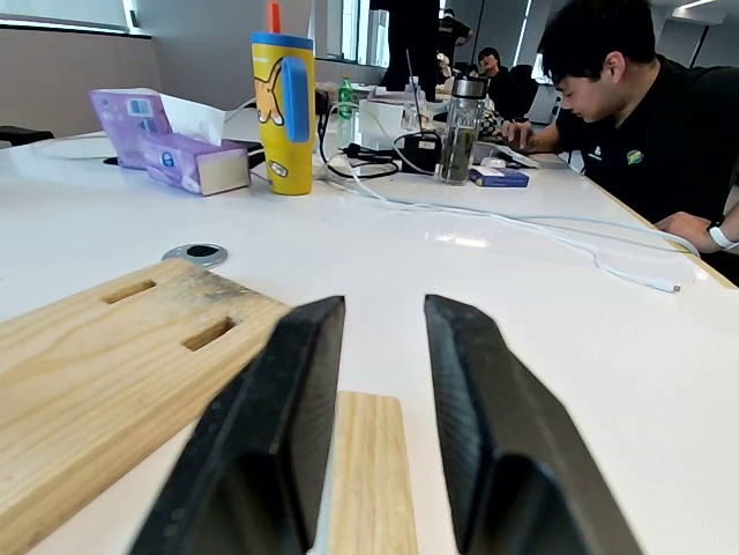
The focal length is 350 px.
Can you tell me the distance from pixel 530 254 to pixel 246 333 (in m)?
0.34

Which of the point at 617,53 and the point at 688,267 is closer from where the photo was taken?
the point at 688,267

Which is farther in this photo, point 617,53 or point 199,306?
point 617,53

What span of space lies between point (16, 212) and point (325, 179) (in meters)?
0.41

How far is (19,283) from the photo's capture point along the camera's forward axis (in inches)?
11.14

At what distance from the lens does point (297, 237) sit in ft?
1.34

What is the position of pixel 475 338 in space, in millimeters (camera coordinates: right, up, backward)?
(20, -9, -71)

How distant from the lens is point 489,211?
559 mm

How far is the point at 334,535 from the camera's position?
134mm

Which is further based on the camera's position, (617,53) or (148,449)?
(617,53)

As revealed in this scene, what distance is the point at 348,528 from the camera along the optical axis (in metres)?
0.14

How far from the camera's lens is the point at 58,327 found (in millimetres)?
212

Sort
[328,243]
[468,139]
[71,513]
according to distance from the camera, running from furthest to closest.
1. [468,139]
2. [328,243]
3. [71,513]

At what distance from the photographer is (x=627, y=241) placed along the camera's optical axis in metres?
0.49

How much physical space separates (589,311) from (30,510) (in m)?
0.39

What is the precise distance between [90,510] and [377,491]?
0.12 meters

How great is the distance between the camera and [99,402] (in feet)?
0.56

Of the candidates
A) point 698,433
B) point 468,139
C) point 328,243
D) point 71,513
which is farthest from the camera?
point 468,139

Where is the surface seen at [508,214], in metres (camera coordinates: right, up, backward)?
(0.206, 0.123, -0.546)

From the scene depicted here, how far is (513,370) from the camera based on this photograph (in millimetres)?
65

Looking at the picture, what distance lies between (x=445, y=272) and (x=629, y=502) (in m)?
0.24

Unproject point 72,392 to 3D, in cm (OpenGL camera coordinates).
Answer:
(-15.0, -4.9, -17.3)

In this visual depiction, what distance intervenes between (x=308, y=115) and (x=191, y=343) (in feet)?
1.18
